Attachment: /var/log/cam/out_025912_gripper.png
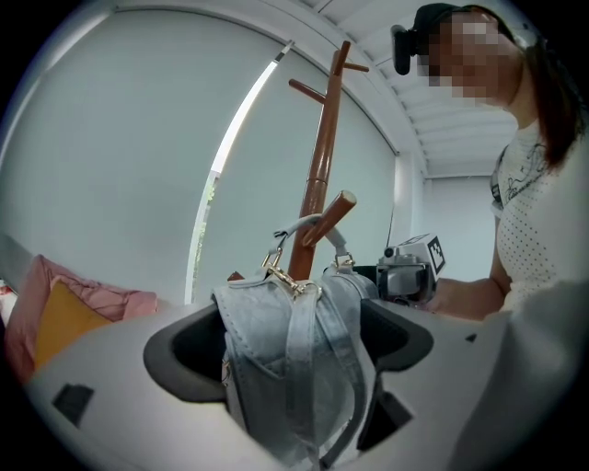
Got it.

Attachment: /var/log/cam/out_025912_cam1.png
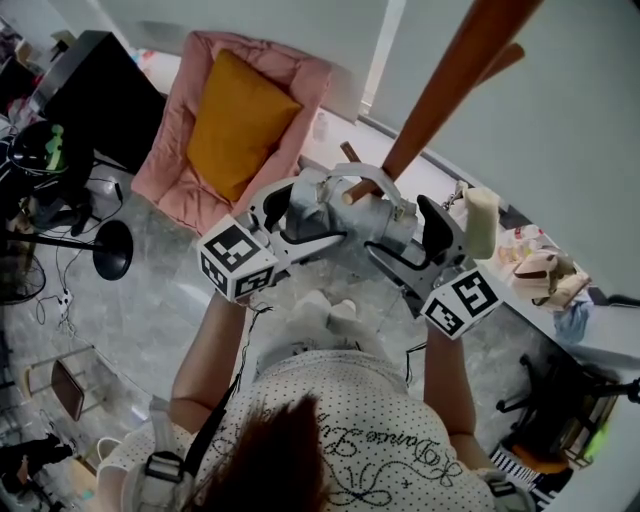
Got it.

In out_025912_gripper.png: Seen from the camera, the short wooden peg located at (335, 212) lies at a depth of 0.122 metres.
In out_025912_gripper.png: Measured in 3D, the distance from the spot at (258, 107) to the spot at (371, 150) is 1.059 metres.
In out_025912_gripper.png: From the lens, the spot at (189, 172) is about 0.423 metres away.
